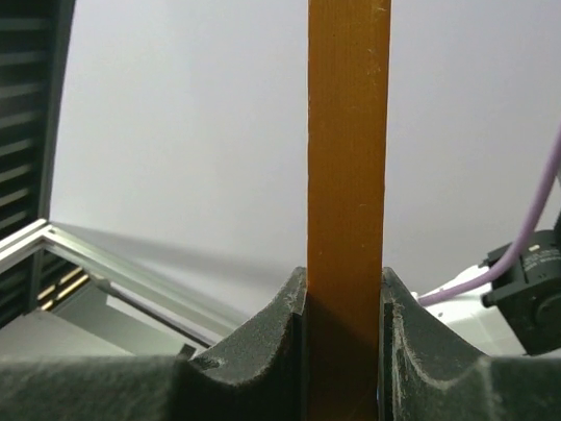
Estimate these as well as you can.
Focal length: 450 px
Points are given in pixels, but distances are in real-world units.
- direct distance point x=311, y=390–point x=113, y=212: 73.9cm
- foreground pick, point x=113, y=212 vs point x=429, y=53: Point x=429, y=53
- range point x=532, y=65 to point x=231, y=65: 37.9cm
